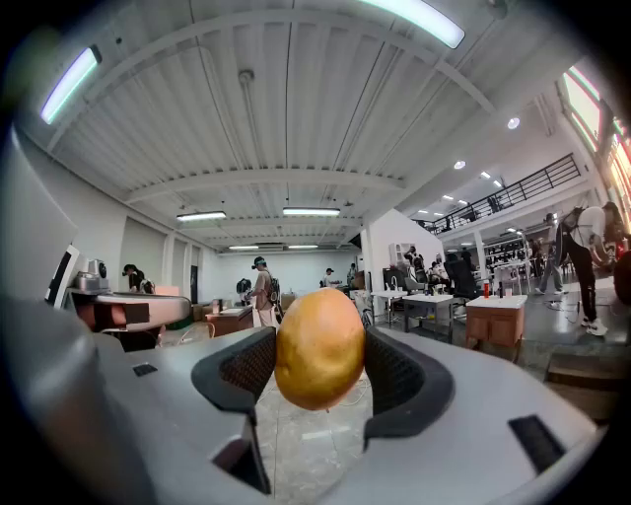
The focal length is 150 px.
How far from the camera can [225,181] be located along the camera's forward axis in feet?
5.901

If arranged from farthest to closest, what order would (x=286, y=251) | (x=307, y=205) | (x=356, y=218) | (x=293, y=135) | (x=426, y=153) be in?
(x=286, y=251) → (x=356, y=218) → (x=307, y=205) → (x=426, y=153) → (x=293, y=135)

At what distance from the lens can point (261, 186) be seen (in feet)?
7.488

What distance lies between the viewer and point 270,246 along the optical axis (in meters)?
4.671

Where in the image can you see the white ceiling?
(287,90)

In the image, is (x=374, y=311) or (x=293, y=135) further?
(x=374, y=311)

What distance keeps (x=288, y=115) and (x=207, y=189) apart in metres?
1.854

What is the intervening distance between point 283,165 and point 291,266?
3341mm

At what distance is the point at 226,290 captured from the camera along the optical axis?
14.203ft

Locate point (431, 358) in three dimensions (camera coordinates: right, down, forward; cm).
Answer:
(5.0, 4.7, 4.9)

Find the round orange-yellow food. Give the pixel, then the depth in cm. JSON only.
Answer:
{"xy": [320, 340], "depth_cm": 7.8}

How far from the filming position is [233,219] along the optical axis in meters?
3.364

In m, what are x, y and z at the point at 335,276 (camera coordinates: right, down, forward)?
(0.568, 0.796, 5.035)

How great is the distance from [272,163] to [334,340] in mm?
2281

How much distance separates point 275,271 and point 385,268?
10.645ft

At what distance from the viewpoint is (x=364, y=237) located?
4109 mm

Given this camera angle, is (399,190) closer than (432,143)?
No

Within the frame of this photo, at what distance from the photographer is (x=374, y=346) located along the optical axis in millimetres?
79

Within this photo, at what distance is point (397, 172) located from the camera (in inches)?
86.04
